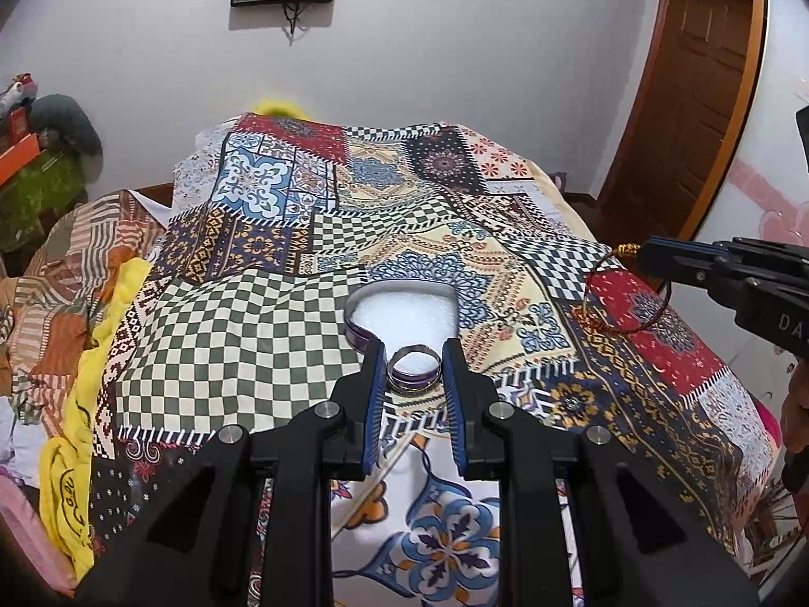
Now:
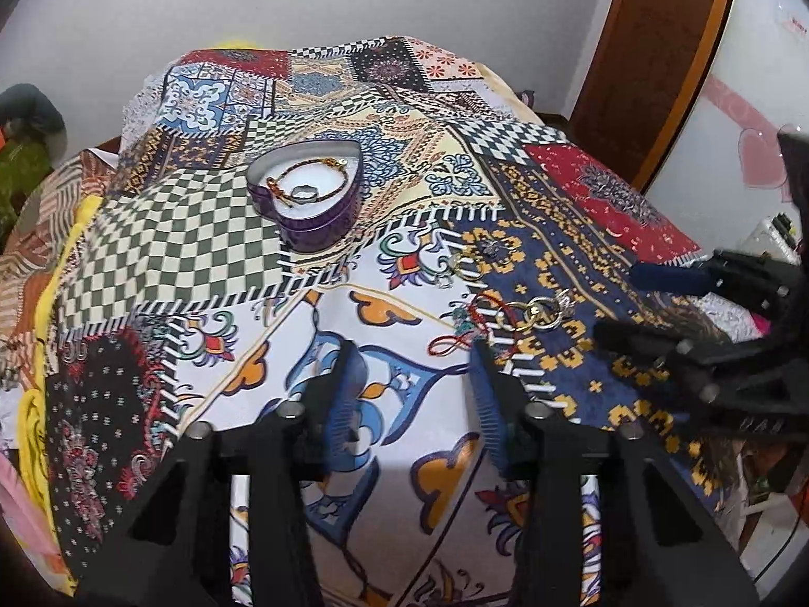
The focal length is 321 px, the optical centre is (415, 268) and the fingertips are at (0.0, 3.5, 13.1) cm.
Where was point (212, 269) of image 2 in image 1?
[310, 402]
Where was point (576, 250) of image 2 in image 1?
[633, 397]
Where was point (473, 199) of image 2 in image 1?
[555, 352]
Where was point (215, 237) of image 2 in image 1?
[310, 367]
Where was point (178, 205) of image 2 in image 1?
[260, 320]
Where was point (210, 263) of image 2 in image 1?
[308, 395]
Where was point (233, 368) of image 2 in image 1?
[353, 504]
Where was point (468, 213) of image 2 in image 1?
[553, 369]
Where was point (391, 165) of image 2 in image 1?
[478, 305]
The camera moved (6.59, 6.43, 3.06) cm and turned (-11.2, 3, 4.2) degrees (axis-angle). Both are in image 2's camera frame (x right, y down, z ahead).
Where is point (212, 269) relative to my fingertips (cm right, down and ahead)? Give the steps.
Same point in image 1: (310, 402)
Lens distortion: too large to triangulate
Depth by eye ~ 20.6 cm
Right of the camera ~ -15.3 cm
Down from the camera ~ 0.1 cm
Offset = (right, down, depth) - fingertips = (-15.3, 0.1, 20.6) - (0.0, 3.5, 13.1) = (-15.3, -3.4, 7.5) cm
If I closed now, would that point be between the fingertips? no
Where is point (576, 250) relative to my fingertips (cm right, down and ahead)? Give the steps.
Same point in image 1: (633, 397)
Lens distortion: too large to triangulate
Depth by eye ~ 20.1 cm
Right of the camera ~ 11.1 cm
Down from the camera ~ -1.3 cm
Offset = (right, down, depth) - fingertips = (11.1, -1.3, 20.1) - (0.0, 3.5, 13.1) = (11.1, -4.8, 7.0) cm
If I closed now, would that point be between the fingertips? no
